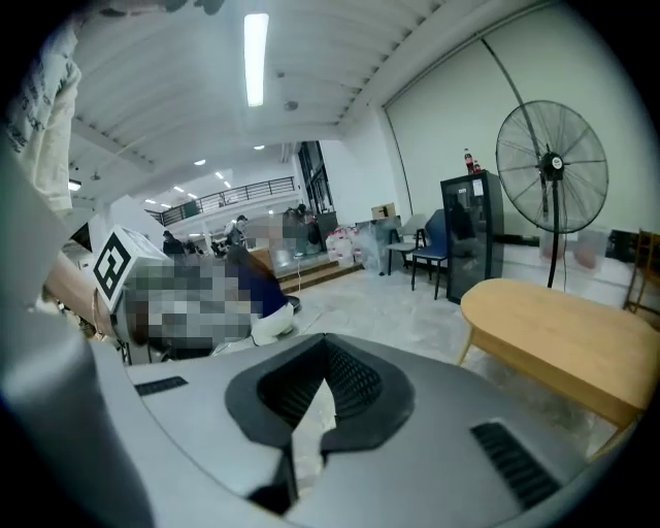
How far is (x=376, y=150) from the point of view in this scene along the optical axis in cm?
212.2

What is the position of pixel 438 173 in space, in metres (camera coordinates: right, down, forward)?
(1.393, -1.086, 1.553)

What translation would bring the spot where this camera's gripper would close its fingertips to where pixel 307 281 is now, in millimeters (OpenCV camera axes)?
(-298, 267, 2305)

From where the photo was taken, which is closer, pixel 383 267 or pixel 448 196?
pixel 448 196

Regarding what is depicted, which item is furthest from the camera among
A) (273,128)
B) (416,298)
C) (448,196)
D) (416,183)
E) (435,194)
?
(273,128)

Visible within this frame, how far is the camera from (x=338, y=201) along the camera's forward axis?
151.30 inches

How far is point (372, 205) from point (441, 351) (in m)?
2.48

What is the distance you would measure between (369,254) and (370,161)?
1.59m

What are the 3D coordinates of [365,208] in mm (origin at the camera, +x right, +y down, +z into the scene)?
(750, -1015, 2918)

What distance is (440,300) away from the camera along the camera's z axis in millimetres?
1265

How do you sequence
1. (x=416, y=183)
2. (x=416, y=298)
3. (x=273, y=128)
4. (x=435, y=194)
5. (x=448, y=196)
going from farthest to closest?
1. (x=273, y=128)
2. (x=416, y=183)
3. (x=435, y=194)
4. (x=416, y=298)
5. (x=448, y=196)

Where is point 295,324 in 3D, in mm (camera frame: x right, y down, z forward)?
(-319, 640, 1480)

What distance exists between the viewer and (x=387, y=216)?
7.807 ft

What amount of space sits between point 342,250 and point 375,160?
1601mm

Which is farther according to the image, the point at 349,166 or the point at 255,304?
the point at 349,166

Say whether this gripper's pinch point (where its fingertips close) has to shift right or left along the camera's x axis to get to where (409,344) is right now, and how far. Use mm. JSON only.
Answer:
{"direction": "right", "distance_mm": 572}

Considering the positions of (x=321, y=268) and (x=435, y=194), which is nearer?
(x=435, y=194)

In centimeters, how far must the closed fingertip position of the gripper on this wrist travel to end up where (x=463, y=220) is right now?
135.3

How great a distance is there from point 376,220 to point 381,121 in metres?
1.61

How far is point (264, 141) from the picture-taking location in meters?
2.30

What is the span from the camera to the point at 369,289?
1883 millimetres

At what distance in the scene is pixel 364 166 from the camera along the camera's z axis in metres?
2.53

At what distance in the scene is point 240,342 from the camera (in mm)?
1286

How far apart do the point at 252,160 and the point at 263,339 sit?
587.5 cm

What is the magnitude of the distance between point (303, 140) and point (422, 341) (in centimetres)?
355.0

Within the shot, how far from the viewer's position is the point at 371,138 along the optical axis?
211.5 centimetres

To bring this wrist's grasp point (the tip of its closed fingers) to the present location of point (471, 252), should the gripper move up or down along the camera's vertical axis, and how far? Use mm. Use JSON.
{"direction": "up", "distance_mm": 117}
